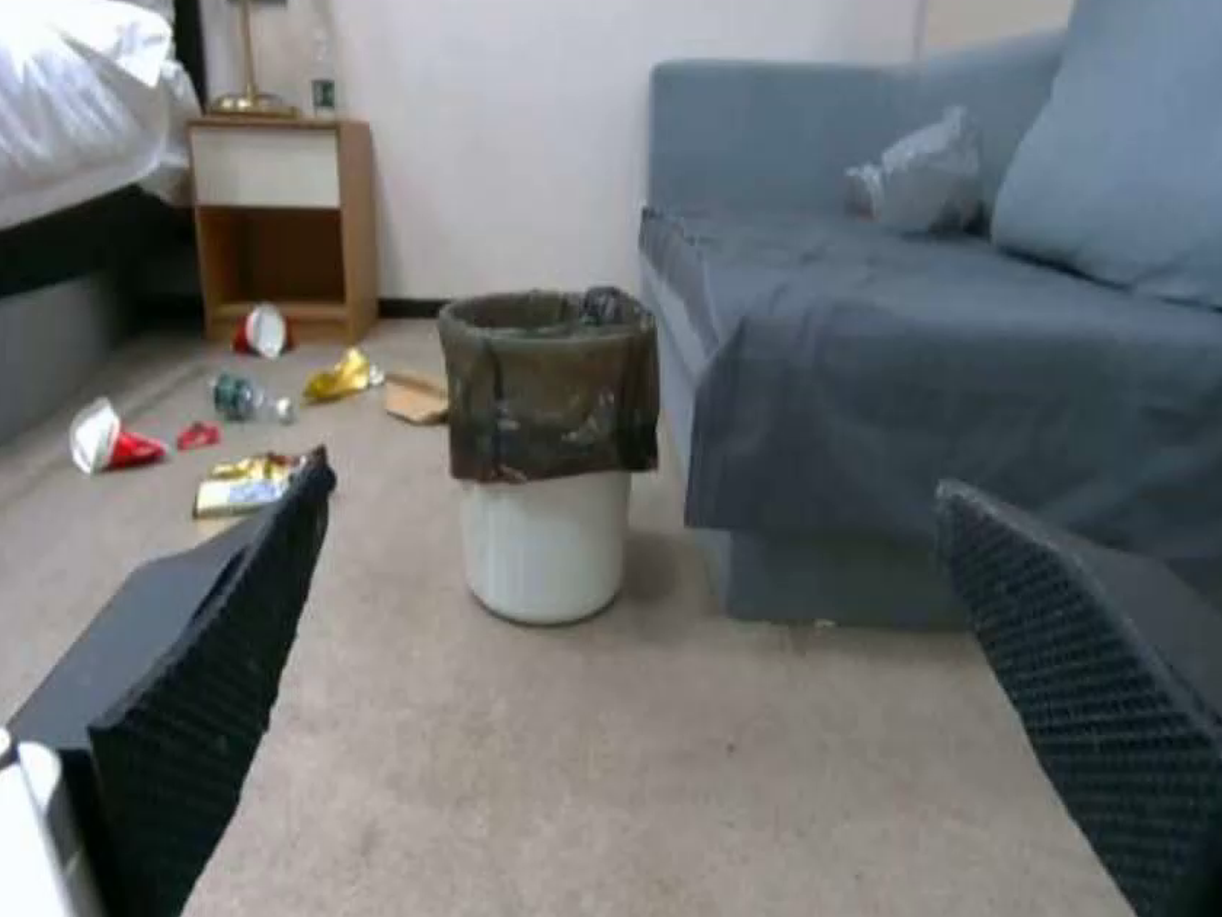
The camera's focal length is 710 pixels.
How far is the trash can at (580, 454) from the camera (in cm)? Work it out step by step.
Real size: about 22.9 cm
Opposite edges: (451, 465), (656, 449)
Size in the image = sqrt((656 - 451)^2 + (465 - 449)^2) = 206 px
Depth = focal length * real size / size in the image = 710 * 22.9 / 206 = 78.9 cm
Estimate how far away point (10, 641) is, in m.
0.748
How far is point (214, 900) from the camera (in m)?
0.513
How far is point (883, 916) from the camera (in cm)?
50.3
